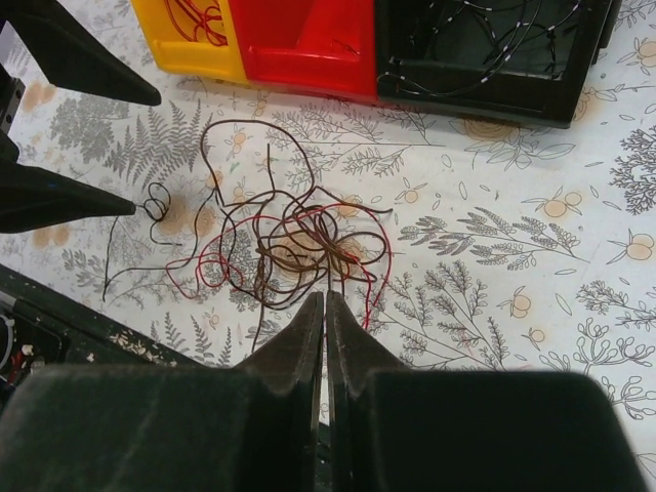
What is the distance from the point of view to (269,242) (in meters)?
0.324

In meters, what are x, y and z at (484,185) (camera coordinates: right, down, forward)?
(0.101, -0.042, 0.260)

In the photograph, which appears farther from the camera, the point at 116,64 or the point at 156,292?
the point at 156,292

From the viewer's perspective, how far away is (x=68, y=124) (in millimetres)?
500

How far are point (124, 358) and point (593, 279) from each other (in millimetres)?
391

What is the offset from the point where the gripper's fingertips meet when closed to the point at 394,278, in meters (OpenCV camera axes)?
(0.046, 0.000, 0.126)

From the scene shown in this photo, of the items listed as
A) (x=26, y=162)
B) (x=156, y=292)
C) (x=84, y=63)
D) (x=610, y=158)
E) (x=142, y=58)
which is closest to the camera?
(x=610, y=158)

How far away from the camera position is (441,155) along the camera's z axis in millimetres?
277

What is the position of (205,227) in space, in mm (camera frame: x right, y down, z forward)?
(-110, -21, 361)

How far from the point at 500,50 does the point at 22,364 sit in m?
0.547

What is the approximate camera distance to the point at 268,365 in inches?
3.20

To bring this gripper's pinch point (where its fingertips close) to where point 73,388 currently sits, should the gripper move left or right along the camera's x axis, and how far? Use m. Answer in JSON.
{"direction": "left", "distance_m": 0.020}

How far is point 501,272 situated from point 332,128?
6.65 inches

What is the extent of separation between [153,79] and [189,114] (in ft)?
0.275

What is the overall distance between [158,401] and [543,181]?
26.3cm

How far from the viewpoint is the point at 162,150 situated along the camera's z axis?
1.341 feet

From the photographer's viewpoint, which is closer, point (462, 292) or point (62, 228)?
point (462, 292)

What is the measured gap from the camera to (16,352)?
1.445 ft

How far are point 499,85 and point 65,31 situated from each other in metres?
0.260

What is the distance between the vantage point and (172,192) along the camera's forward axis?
1.277ft

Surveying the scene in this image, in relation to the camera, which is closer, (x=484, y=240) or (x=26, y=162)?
(x=484, y=240)

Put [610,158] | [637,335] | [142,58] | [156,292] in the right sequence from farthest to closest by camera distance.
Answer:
1. [142,58]
2. [156,292]
3. [610,158]
4. [637,335]

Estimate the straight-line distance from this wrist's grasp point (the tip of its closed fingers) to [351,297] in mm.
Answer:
138

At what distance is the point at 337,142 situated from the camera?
317 mm

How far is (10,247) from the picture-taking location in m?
0.504

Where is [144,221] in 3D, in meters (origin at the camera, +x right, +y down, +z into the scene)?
(-0.184, -0.029, 0.400)

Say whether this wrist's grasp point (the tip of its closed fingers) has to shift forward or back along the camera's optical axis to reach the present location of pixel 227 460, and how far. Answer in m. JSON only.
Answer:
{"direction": "back", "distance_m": 0.111}
